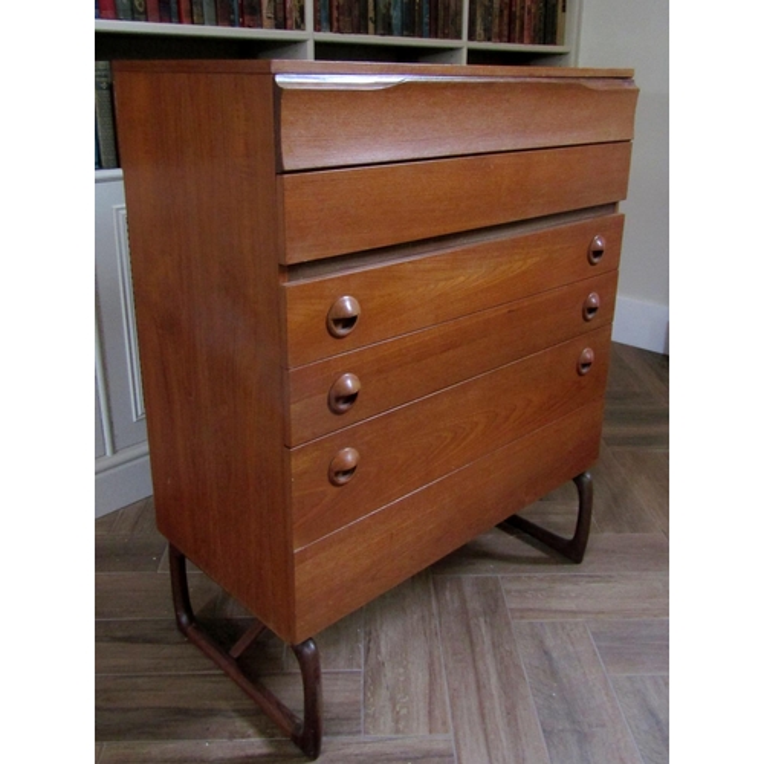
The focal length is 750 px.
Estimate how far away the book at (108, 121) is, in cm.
162.4
